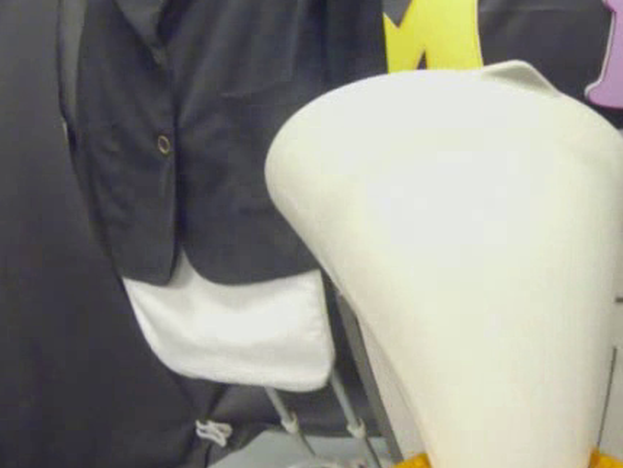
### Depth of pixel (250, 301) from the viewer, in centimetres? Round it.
Roughly 58 centimetres from the viewpoint.

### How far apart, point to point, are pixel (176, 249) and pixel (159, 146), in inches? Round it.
6 inches or so.

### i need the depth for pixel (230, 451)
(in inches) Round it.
Looks like 62 inches.

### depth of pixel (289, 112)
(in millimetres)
The depth is 487 millimetres.

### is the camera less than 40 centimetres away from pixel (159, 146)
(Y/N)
N

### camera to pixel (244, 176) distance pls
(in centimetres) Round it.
Around 53 centimetres.

